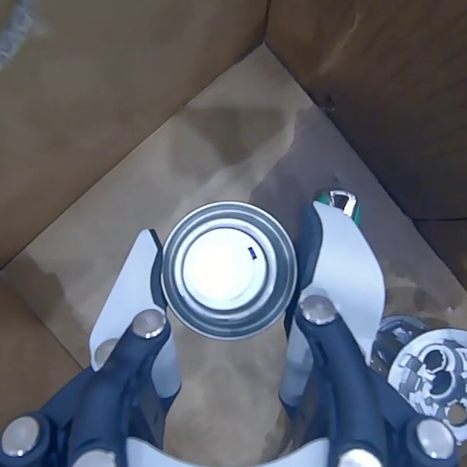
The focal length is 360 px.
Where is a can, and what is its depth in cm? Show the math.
Pixel: (229, 262)
Edges: (228, 201), (228, 339)
Size in pixels = 339 - 201 = 138 px
Actual size ~ 3.9 cm
Depth = focal length * actual size / size in pixels = 360 * 3.9 / 138 = 10.2 cm
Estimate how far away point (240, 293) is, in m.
0.099
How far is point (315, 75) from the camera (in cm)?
18.5
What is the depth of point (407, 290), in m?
0.220
